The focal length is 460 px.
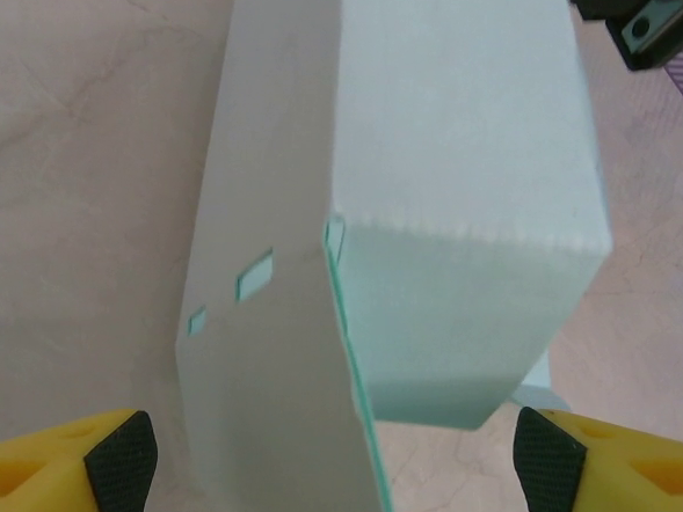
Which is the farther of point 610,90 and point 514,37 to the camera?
point 610,90

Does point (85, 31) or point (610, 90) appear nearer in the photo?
point (85, 31)

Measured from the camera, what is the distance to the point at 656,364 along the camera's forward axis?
11.10 inches

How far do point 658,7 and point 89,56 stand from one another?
19.6 centimetres

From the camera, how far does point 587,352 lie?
0.825ft

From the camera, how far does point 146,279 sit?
0.496 feet

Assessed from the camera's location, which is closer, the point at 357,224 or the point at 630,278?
the point at 357,224

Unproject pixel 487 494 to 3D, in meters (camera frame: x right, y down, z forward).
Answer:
(0.059, 0.097, 0.183)

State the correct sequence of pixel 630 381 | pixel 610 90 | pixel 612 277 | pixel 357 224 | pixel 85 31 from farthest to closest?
1. pixel 610 90
2. pixel 612 277
3. pixel 630 381
4. pixel 85 31
5. pixel 357 224

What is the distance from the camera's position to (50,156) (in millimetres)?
152

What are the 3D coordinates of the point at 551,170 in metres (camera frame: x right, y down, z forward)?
(0.029, -0.012, 0.063)

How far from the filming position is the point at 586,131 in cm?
6.6

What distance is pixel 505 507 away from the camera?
0.604ft

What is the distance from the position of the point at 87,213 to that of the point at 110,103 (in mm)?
49

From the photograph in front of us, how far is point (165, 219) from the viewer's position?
16.3 centimetres

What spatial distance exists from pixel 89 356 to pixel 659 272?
1.195 feet

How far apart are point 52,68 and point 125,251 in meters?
0.077

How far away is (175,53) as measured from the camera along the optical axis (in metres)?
0.196

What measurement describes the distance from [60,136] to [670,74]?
699mm

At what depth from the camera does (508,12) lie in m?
0.072

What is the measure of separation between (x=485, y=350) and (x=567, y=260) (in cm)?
2.2

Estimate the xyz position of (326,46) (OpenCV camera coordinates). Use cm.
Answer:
(-0.2, -3.2, 6.9)

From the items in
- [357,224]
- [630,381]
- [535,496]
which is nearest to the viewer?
[357,224]
